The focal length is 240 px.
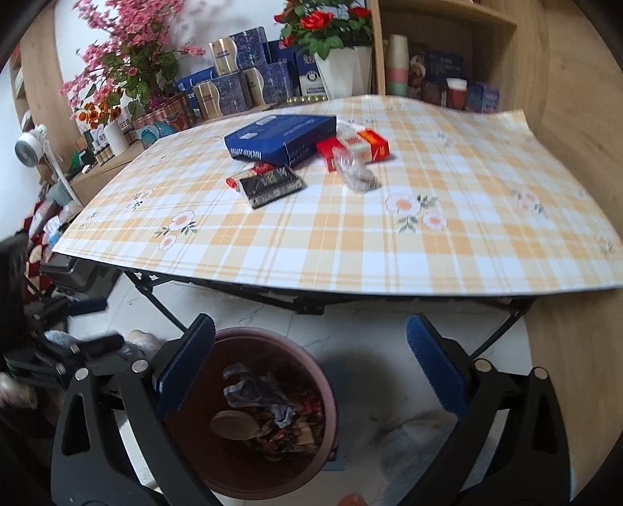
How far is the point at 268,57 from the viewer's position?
2.147 ft

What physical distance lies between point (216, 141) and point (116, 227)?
0.965 ft

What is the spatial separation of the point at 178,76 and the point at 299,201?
119.0 centimetres

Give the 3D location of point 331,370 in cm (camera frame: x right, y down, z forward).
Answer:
(5.3, 32.4, 58.2)

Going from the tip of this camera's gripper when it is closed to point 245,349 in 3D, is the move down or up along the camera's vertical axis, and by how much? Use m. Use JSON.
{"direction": "down", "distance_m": 0.125}

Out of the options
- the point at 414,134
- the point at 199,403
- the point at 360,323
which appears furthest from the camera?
the point at 360,323

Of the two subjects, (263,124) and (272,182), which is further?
(263,124)

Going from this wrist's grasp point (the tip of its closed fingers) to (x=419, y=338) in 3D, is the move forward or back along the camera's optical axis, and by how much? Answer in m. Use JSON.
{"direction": "back", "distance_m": 0.036}

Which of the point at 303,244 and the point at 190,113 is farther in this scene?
the point at 190,113

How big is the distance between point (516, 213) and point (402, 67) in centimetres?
53.0

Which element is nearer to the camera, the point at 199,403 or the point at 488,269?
the point at 488,269

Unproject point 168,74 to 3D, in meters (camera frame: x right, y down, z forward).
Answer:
(-0.713, -0.869, 0.788)

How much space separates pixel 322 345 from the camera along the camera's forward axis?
636mm

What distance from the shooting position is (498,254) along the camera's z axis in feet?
0.582

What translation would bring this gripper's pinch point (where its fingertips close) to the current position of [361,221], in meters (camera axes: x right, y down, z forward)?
(0.047, -0.064, 0.100)

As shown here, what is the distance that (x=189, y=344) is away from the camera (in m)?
0.079

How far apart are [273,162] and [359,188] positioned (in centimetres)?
12.1

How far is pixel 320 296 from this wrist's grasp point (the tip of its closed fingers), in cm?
5.9

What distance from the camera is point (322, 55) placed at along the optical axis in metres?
0.431

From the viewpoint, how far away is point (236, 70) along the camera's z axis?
684 mm

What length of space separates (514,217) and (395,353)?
50.0cm

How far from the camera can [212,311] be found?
2.467 feet

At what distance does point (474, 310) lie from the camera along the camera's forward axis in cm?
61.6

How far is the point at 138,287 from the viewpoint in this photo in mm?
443

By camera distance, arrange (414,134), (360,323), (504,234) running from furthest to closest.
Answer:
(360,323) → (414,134) → (504,234)

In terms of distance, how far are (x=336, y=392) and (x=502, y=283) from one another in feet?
1.713

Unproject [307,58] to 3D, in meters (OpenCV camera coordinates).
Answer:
(-0.017, -0.698, 0.673)
